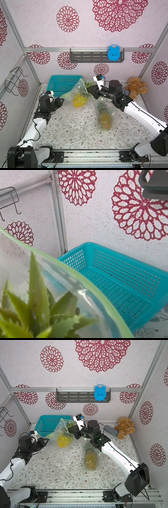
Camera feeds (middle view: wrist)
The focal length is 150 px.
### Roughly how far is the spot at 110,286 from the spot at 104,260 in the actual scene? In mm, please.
~102 millimeters

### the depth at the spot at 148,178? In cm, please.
It's roughly 43.0 centimeters from the lens.

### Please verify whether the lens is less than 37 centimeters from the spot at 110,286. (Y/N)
N

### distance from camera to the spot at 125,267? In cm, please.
I'd estimate 60.8 centimeters.

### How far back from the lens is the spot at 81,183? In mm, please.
Close to 625 millimeters.

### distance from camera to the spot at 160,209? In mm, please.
Its depth is about 493 millimeters.

